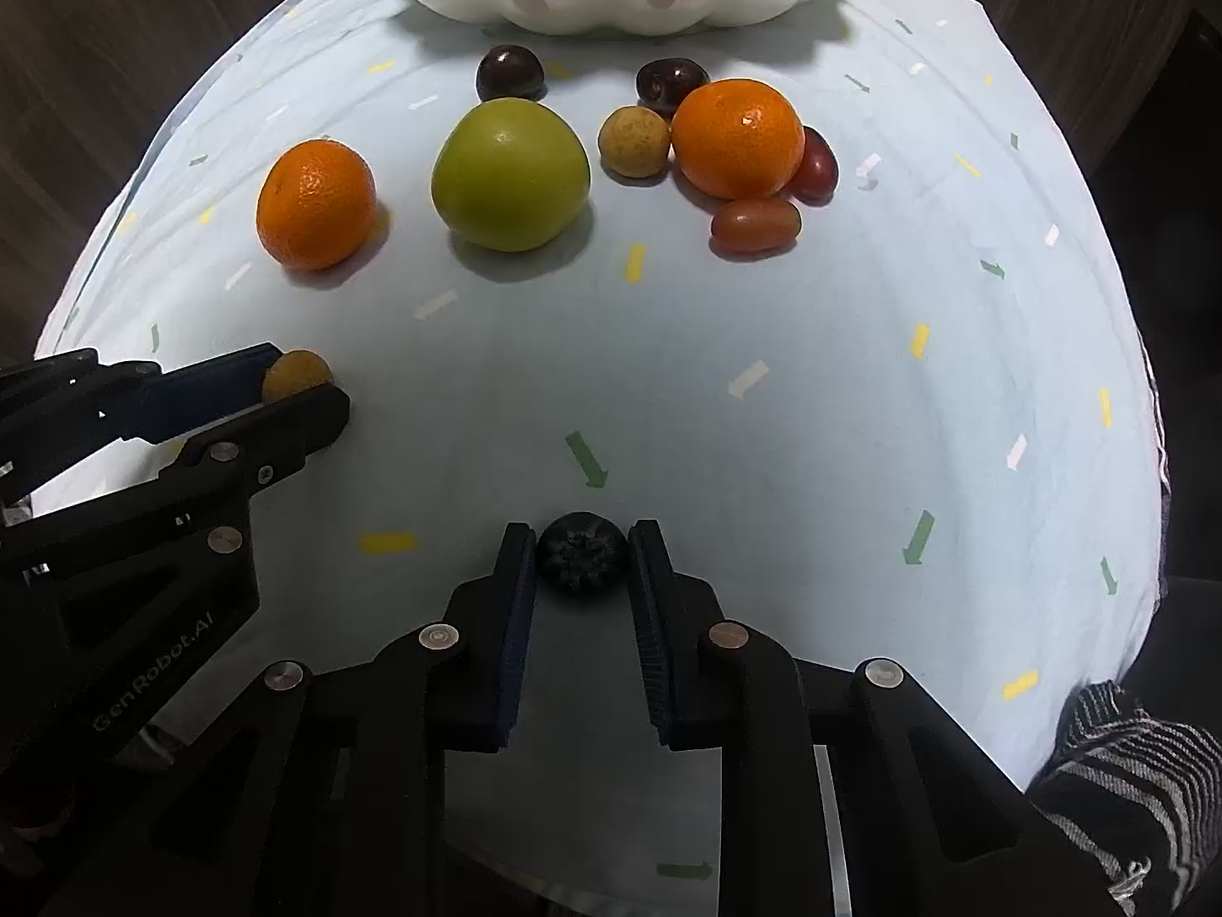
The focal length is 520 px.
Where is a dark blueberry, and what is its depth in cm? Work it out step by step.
Location: (579, 552)
Edge pixels: (566, 591), (599, 517)
Size in pixels = √((599 − 566)² + (591 − 517)²) = 81 px
Actual size ≈ 1.9 cm
Distance = focal length × actual size ÷ size in pixels = 520 × 1.9 ÷ 81 = 12.2 cm
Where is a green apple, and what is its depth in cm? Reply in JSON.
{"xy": [514, 172], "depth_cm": 13.2}
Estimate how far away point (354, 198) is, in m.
0.150
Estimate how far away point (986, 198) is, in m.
0.159
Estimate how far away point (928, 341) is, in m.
0.140
